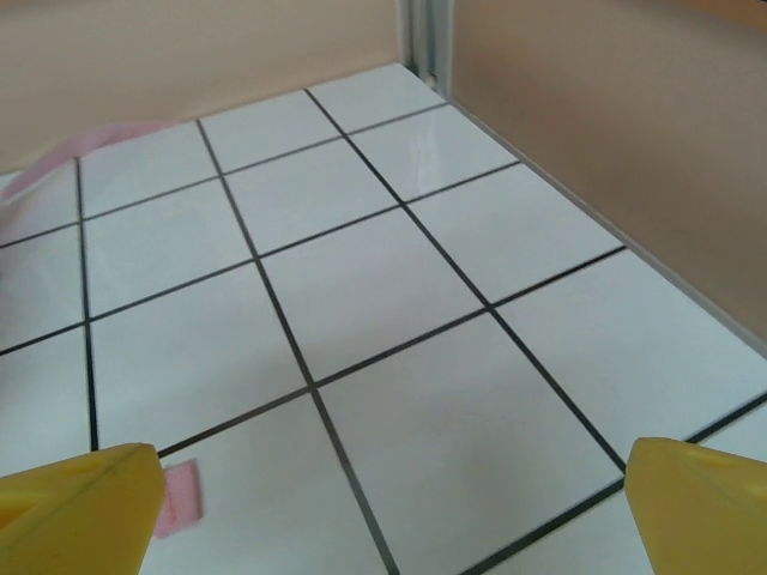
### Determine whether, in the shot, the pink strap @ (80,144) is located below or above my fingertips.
above

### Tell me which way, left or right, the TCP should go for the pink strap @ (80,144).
left

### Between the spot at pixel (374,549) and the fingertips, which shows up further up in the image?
the fingertips

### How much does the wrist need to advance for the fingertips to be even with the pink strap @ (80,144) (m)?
0.337 m

